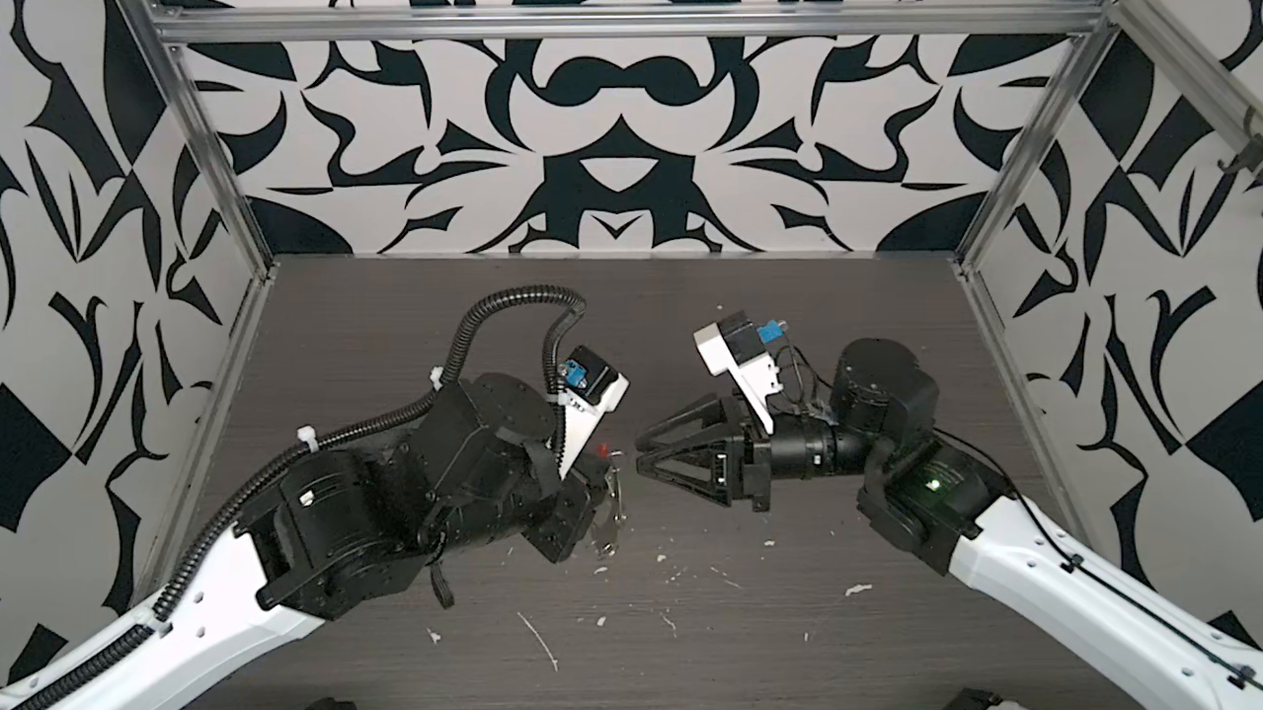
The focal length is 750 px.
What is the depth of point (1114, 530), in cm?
94.6
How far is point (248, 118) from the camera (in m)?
1.074
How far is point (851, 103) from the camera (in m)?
1.071
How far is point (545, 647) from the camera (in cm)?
84.4
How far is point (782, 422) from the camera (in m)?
0.594
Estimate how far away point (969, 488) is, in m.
0.542
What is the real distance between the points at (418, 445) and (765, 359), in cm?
27.5
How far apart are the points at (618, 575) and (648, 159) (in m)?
0.607
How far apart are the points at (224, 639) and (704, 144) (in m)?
0.932
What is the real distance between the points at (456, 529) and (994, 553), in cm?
35.9
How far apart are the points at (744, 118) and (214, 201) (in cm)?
81.0
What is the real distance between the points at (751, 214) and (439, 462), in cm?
91.4
